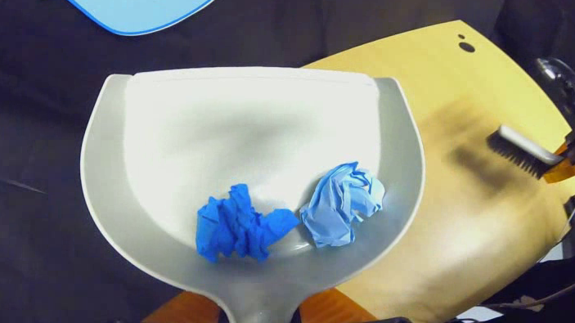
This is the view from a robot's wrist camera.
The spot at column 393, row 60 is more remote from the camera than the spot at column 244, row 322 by 40.2 cm.
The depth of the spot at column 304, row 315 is 8.8 cm.
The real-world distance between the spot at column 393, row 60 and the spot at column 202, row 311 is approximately 57.2 cm.
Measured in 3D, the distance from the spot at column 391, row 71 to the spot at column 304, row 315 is 52.4 cm.
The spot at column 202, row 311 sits 8.7 cm from the camera.
